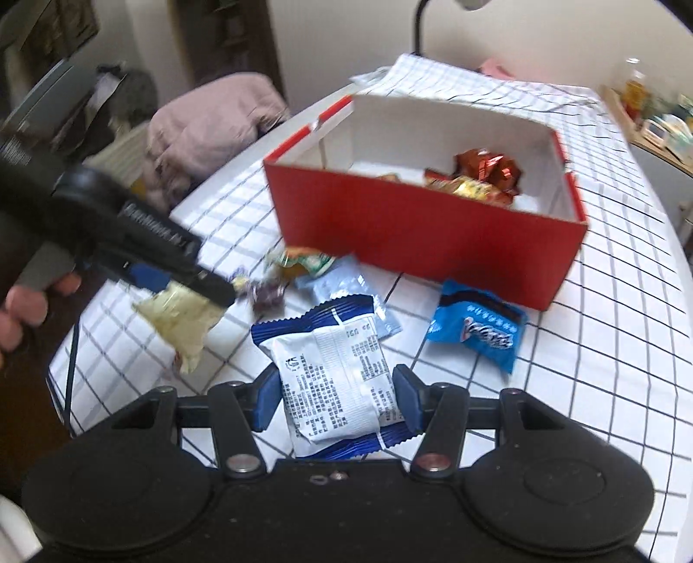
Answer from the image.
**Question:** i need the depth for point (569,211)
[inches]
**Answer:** 8.7

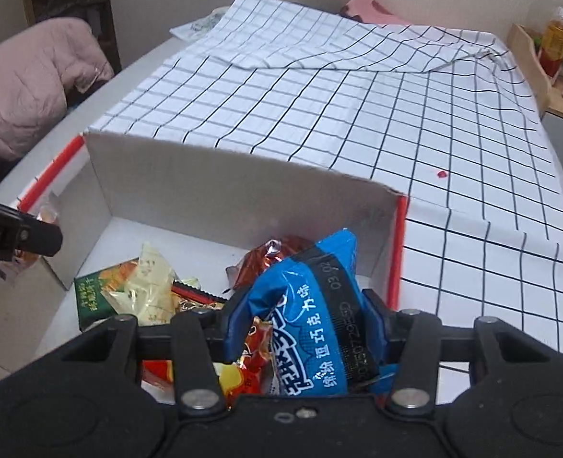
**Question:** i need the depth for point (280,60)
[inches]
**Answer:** 22.7

